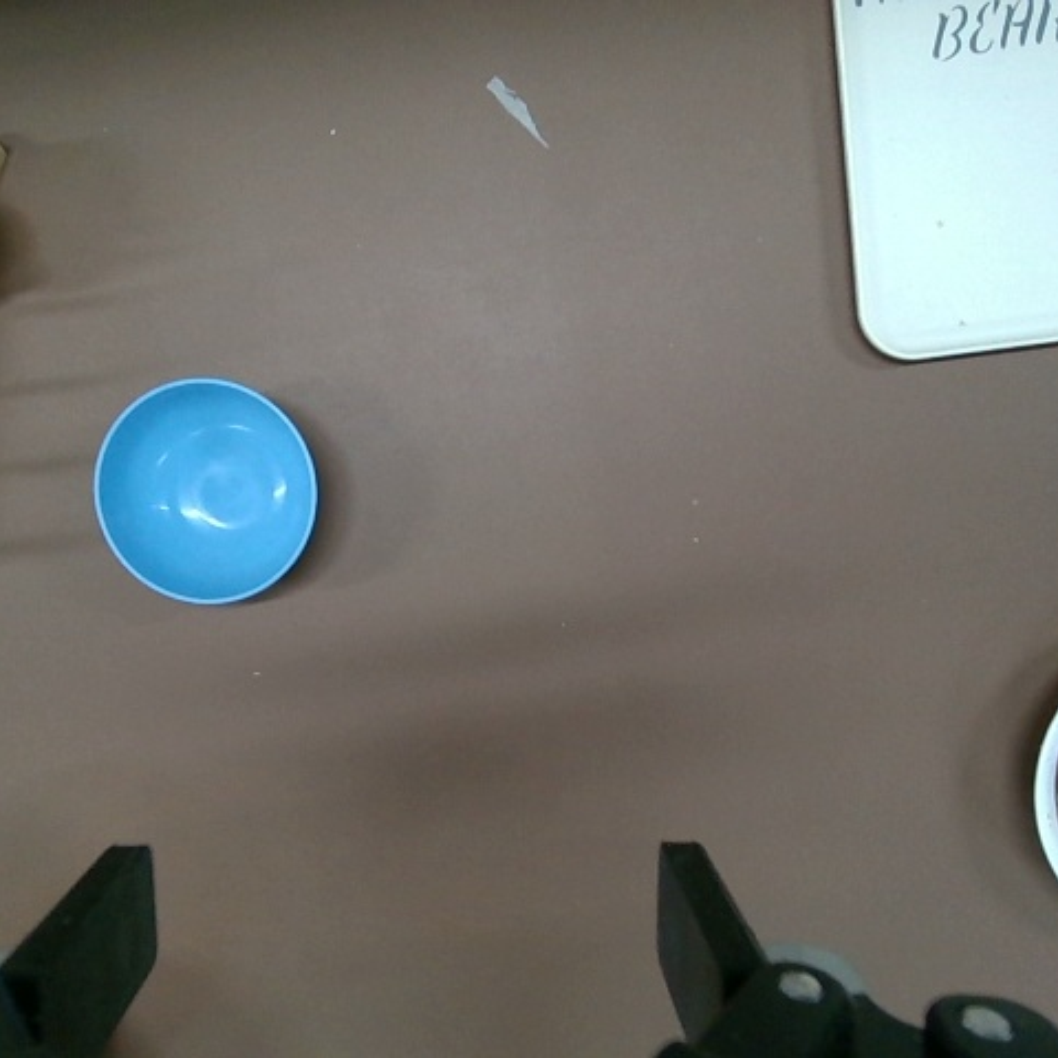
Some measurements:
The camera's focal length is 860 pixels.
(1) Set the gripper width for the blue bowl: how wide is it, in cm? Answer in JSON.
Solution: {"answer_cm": 13.2}
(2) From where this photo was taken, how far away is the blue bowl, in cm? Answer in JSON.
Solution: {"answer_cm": 54.9}
